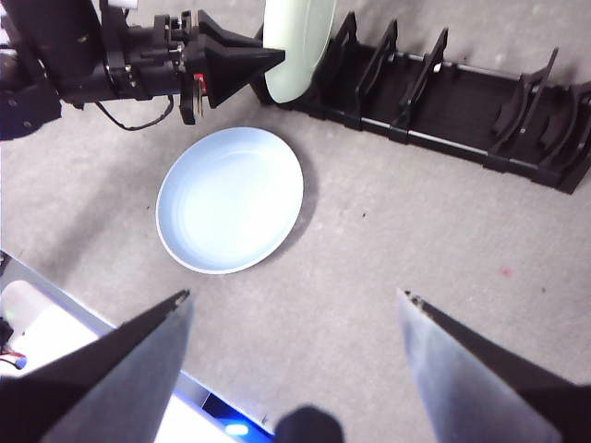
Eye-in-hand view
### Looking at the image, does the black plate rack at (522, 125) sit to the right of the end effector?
yes

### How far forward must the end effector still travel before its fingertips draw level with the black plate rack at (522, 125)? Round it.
0.33 m

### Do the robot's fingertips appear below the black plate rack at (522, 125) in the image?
yes

